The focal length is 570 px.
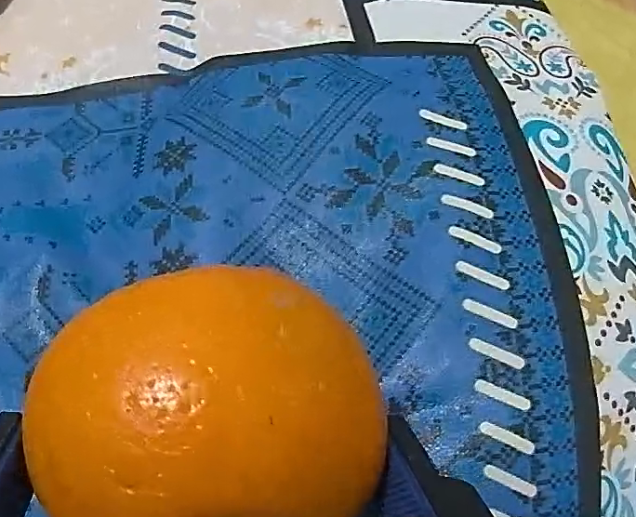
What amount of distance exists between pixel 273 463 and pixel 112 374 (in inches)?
1.12

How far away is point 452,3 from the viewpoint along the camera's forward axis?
0.666 feet

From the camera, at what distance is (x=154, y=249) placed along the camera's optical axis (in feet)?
0.493

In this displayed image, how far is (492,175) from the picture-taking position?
158 mm

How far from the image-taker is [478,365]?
0.428 ft

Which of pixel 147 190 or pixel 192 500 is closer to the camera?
pixel 192 500

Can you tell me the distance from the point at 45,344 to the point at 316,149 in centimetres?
9.2

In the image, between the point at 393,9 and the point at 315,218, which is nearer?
the point at 315,218

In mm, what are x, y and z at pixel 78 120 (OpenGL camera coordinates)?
(-78, 47, -176)

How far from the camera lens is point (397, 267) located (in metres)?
0.144

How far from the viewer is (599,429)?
0.125 meters

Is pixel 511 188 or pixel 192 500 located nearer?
pixel 192 500

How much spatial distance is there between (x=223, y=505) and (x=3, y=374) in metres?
0.083

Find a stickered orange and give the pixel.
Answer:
[207,417]

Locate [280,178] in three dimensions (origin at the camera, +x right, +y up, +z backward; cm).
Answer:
(-1.0, 2.2, -16.0)

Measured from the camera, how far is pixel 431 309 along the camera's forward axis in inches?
5.42

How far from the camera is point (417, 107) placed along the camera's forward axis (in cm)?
17.1

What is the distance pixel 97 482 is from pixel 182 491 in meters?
0.014
